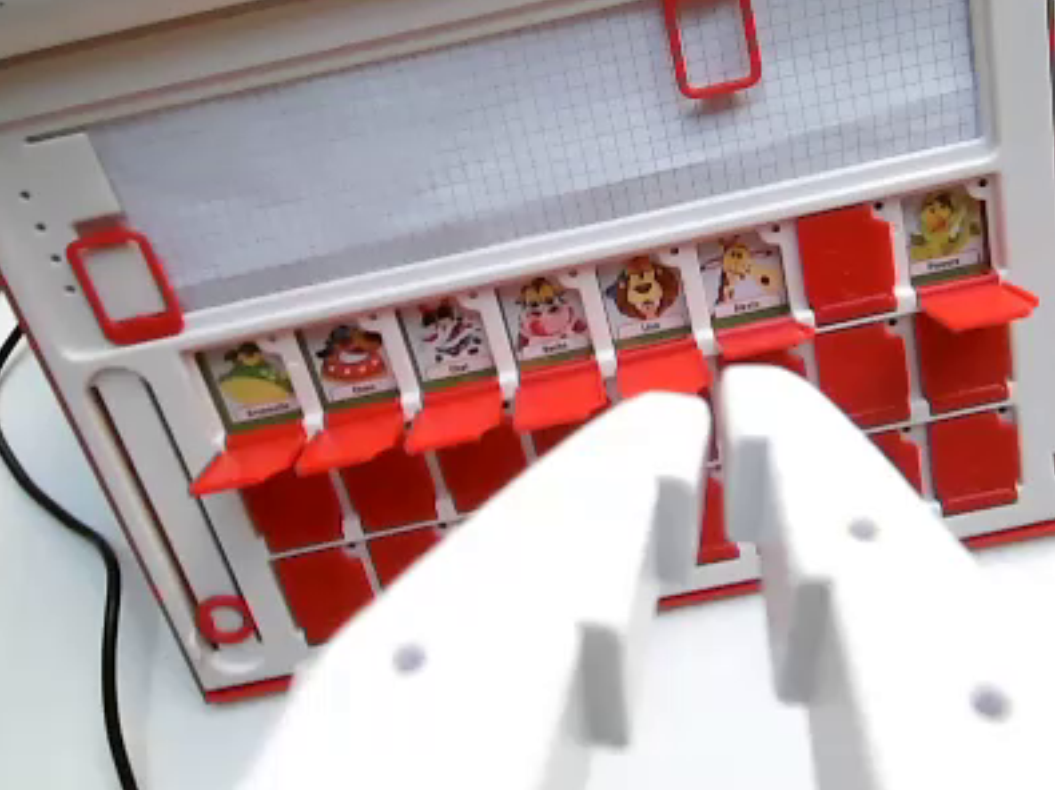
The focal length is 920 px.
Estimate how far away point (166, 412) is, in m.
0.28
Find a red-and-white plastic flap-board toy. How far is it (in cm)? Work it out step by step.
Location: (335, 241)
Opposite edges: (23, 315), (1054, 104)
Size in pixels = sqrt((1054 - 23)^2 + (315 - 104)^2) = 1052 px
Physical size: about 30.2 cm
Depth = focal length * physical size / size in pixels = 920 * 30.2 / 1052 = 26.4 cm
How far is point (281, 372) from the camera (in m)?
0.28
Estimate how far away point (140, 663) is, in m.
0.34
